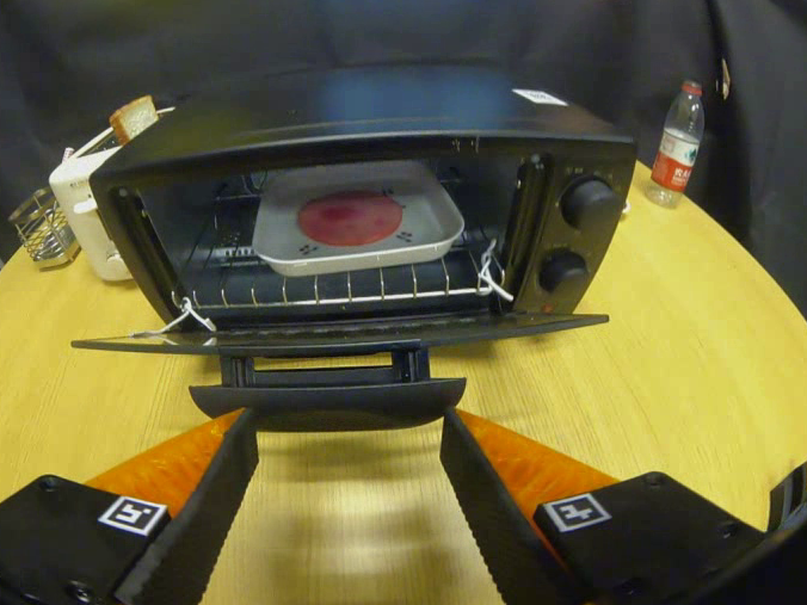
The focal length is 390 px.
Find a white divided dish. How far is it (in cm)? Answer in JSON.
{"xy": [426, 233], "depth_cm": 28.5}
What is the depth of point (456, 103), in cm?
21.6
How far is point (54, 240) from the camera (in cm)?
41.7
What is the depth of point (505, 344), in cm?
29.0
